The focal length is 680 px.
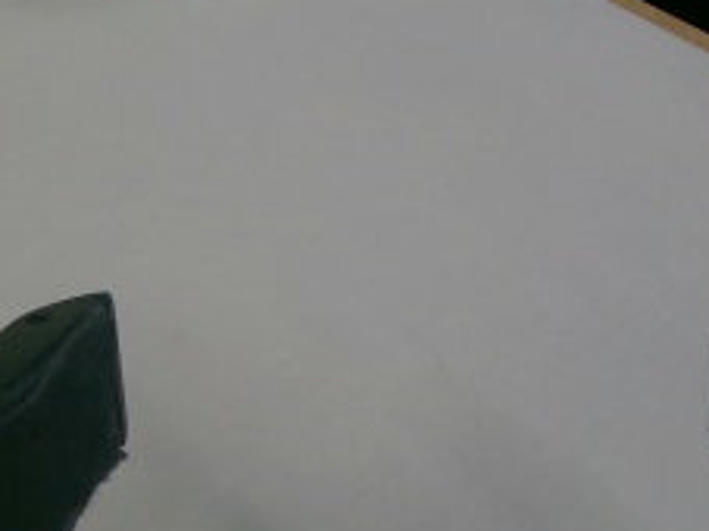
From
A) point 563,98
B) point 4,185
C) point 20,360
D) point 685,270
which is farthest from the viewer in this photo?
point 563,98

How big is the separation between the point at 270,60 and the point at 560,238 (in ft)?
0.447

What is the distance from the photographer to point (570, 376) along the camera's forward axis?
0.188 m

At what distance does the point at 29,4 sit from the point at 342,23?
0.131 meters

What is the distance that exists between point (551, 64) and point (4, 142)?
24.5 centimetres

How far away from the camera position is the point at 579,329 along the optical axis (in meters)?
0.202

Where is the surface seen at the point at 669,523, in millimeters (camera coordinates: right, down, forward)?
(76, 62, 160)

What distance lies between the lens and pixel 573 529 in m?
0.154

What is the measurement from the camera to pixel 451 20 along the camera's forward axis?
13.60 inches

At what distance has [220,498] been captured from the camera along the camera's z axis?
14.2 centimetres

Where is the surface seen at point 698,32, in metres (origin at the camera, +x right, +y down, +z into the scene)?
(0.238, -0.161, 0.469)

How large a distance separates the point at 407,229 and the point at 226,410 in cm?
9.0

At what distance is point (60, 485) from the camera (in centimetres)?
7.7

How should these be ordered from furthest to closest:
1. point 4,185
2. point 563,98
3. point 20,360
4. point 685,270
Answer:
point 563,98
point 685,270
point 4,185
point 20,360

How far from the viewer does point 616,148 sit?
28.6 cm

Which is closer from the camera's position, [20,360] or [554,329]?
[20,360]

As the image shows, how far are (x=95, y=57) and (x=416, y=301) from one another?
15.4cm

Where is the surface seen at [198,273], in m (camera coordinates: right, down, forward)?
(-0.043, 0.002, 0.186)

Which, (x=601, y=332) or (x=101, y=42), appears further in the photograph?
(x=101, y=42)

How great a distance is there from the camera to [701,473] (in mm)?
173

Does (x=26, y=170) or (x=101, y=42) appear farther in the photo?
(x=101, y=42)

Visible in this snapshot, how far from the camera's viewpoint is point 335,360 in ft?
0.572
